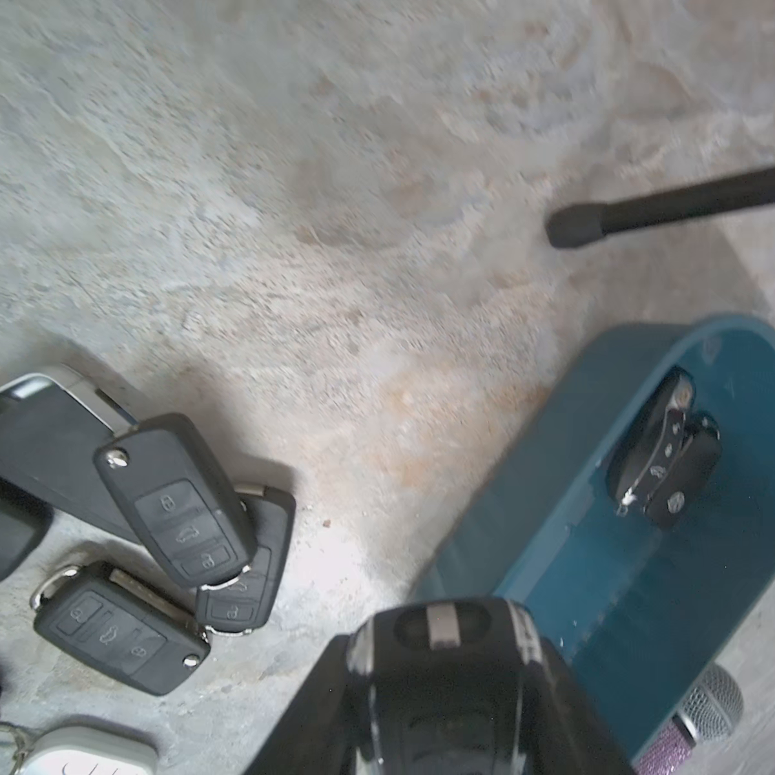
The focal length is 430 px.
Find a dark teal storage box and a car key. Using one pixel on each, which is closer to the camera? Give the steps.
Dark teal storage box: pixel (641, 599), depth ≈ 28.2 cm
Car key: pixel (159, 469), depth ≈ 15.0 cm
Comparison: 15.0 < 28.2
Closer to the camera: car key
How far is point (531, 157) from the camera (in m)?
0.192
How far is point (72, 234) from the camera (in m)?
0.146
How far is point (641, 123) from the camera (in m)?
0.205
